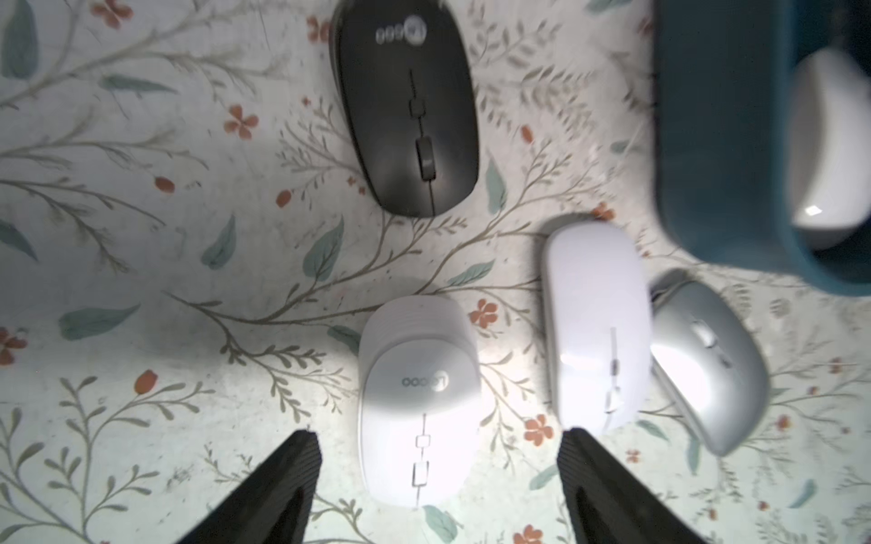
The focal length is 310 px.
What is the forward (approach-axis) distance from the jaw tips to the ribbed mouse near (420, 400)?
3.1 centimeters

